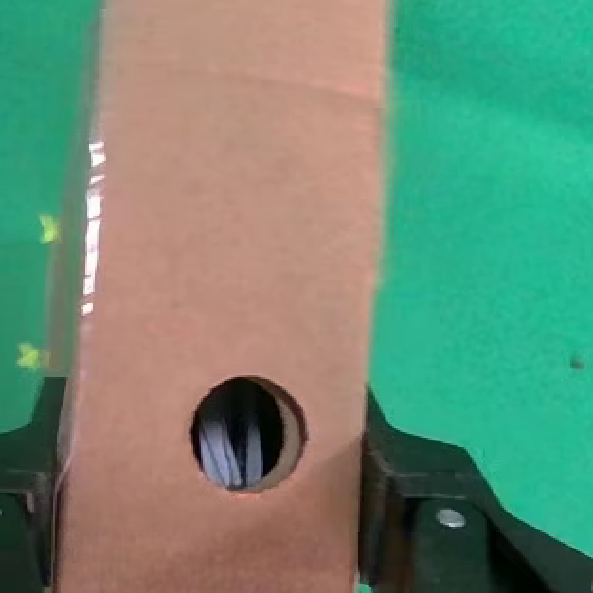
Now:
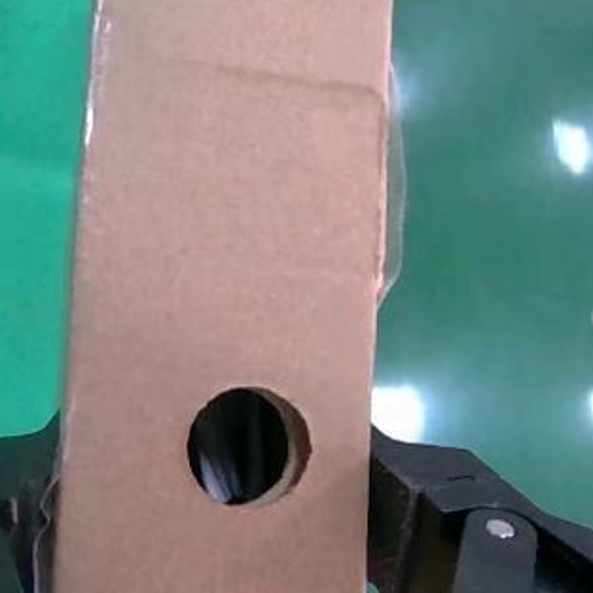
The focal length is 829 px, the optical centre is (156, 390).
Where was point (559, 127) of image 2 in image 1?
out of view
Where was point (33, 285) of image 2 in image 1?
out of view
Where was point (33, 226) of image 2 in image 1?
out of view
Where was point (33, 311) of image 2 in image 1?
out of view
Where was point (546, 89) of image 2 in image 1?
out of view
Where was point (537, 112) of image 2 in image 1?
out of view
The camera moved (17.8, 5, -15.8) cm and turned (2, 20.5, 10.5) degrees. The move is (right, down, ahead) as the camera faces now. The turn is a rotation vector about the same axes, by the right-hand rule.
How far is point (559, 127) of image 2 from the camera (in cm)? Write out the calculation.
Match in image 1: out of view, so can't triangulate
Estimated depth ≈ 86.6 cm
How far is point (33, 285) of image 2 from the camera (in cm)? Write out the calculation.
Match in image 1: out of view, so can't triangulate
Estimated depth ≈ 61.6 cm
